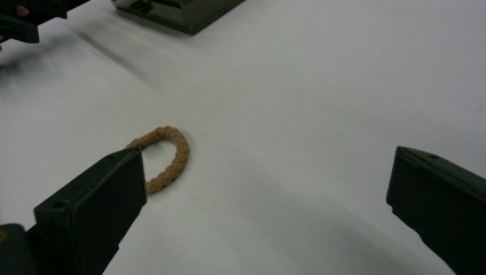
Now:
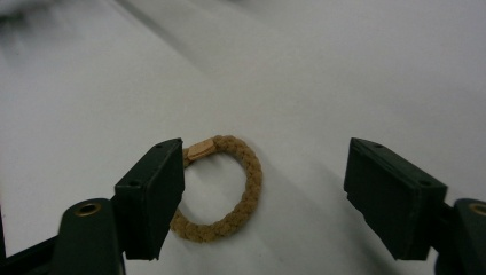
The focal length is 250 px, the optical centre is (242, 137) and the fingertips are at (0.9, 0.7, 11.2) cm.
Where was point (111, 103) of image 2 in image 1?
[86, 119]
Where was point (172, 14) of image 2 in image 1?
[136, 52]
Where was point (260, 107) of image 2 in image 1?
[192, 107]
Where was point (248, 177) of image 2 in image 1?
[177, 149]
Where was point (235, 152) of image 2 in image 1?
[170, 136]
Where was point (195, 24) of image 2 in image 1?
[153, 58]
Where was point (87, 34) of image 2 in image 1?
[69, 73]
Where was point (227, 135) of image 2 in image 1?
[166, 126]
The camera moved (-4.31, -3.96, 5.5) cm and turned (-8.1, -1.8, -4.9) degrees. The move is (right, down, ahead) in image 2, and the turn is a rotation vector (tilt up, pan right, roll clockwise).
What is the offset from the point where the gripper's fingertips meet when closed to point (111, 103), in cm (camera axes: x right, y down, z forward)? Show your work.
Same point in image 1: (86, 119)
Lens distortion: small
Corrected for the turn = (86, 119) rotated by (8.1, 1.8, 4.9) degrees = (97, 70)
Parallax in y = 70 - 103 = -33 px
Pixels from centre = 70 - 137 = -67 px
Depth = (focal length * move down - pixels from centre * move ahead) / parallax = (250 * (-3.96) - (-67) * 5.5) / (-33) = (-990 - (-368.5)) / (-33) = -621.5 / (-33) = 18.8 cm
Right of the camera = (x - centre x) * depth / focal length = (111 - 242) * 18.8 / 250 = -9.9 cm
Down from the camera = (y - centre y) * depth / focal length = (103 - 137) * 18.8 / 250 = -2.6 cm
Offset = (right, down, depth) - fingertips = (-9.9, -2.6, 18.8) - (0.9, 0.7, 11.2) = (-10.8, -3.3, 7.6) cm
Between the fingers? no
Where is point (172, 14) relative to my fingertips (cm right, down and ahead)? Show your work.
Same point in image 1: (136, 52)
Lens distortion: small
Corrected for the turn = (136, 52) rotated by (8.1, 1.8, 4.9) degrees = (148, 3)
Parallax in x = 148 - 172 = -24 px
Pixels from centre = 148 - 242 = -94 px
Depth = (focal length * move right - pixels from centre * move ahead) / parallax = (250 * (-4.31) - (-94) * 5.5) / (-24) = (-1077.5 - (-517)) / (-24) = -560.5 / (-24) = 23.4 cm
Right of the camera = (x - centre x) * depth / focal length = (172 - 242) * 23.4 / 250 = -6.6 cm
Down from the camera = (y - centre y) * depth / focal length = (14 - 137) * 23.4 / 250 = -11.5 cm
Offset = (right, down, depth) - fingertips = (-6.6, -11.5, 23.4) - (0.9, 0.7, 11.2) = (-7.5, -12.2, 12.2) cm
Between the fingers? no
